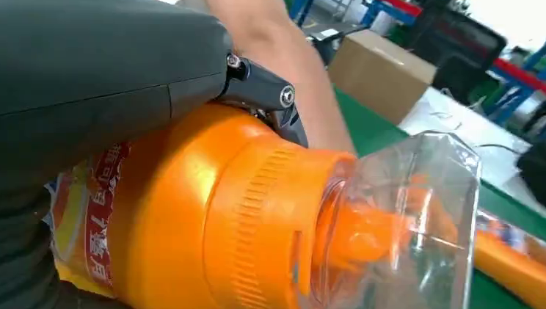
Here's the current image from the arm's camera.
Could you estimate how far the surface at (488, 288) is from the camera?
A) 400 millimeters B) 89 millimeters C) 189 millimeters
A)

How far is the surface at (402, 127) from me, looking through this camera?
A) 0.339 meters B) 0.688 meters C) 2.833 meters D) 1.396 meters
B)

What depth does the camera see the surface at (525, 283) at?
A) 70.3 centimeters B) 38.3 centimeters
B)

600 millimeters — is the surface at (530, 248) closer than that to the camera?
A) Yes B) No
A)

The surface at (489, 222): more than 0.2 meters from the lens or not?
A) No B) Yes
B)

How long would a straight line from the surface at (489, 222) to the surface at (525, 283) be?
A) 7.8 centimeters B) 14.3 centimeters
A)

